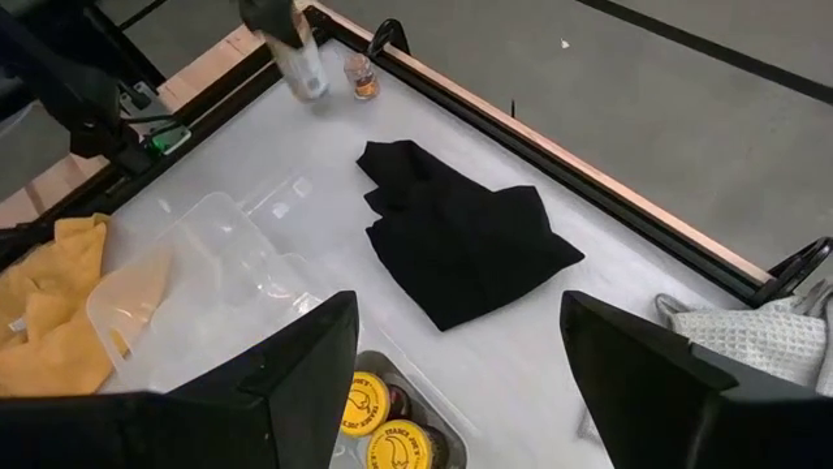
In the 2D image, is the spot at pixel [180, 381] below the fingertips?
yes
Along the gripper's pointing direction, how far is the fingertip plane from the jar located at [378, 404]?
17.1 centimeters
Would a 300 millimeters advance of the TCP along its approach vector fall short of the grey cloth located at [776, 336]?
no
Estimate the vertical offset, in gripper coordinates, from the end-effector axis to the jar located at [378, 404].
down by 18.7 centimeters
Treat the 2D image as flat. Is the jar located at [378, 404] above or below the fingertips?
below
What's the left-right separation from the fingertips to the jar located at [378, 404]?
left by 4.8 centimeters
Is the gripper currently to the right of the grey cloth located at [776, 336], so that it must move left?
no
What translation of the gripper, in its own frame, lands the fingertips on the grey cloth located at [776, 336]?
right by 30.1 centimeters, then down by 15.8 centimeters, then forward by 22.2 centimeters
